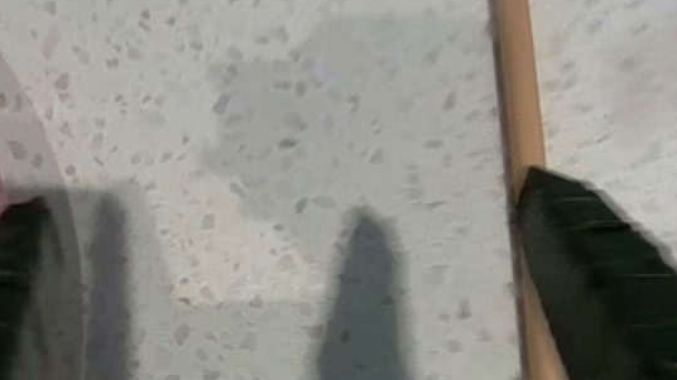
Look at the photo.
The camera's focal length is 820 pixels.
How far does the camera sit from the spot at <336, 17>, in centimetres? ~19.2 centimetres.
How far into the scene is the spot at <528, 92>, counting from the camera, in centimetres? ~19.8 centimetres.
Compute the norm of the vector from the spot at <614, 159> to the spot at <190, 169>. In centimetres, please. ~9.7 centimetres.
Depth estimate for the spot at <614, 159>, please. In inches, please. ~7.8 inches.
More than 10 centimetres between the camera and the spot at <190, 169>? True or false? True.
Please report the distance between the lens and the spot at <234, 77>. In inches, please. ~7.3 inches.
